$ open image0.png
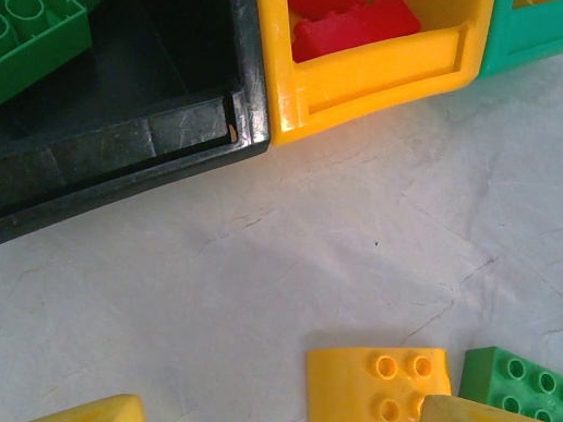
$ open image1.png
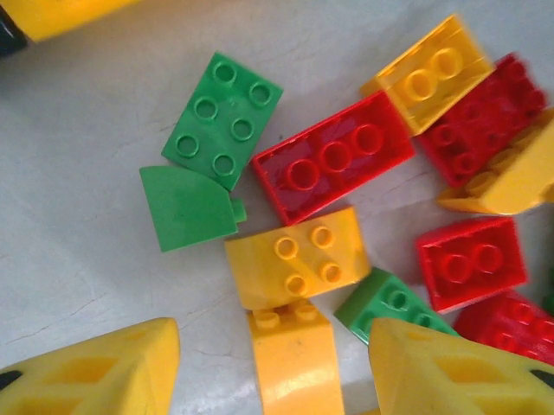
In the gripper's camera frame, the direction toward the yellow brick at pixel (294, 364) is down.
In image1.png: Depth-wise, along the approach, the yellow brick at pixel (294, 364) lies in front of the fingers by 2.3 cm.
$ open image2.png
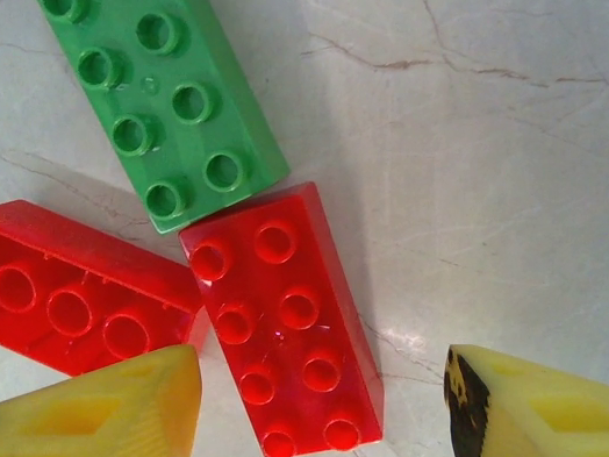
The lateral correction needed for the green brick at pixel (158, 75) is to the left.
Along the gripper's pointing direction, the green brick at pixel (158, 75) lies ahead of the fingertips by 3.2 cm.
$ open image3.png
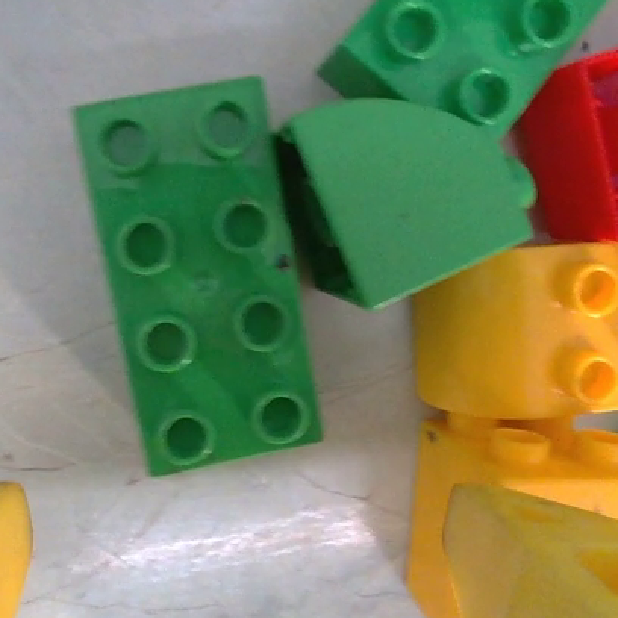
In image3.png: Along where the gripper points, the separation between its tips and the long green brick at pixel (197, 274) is 2.0 cm.
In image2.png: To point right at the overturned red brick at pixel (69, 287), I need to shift 6.2 cm to the left and 0.3 cm up.
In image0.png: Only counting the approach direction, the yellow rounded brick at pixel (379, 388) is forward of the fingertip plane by 5.5 cm.
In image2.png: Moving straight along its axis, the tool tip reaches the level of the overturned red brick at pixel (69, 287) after 2.3 cm.
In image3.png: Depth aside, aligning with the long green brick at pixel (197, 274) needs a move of 0.7 cm to the left and 3.2 cm up.
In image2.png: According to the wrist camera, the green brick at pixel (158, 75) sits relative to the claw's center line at 5.3 cm up.
